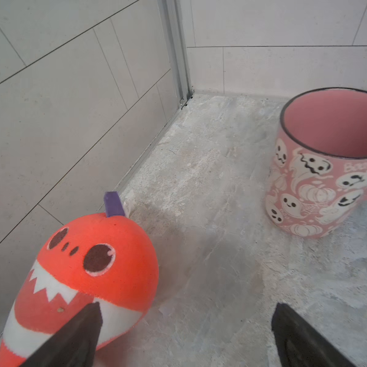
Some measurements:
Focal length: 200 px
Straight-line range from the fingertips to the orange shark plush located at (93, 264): 92 millimeters.
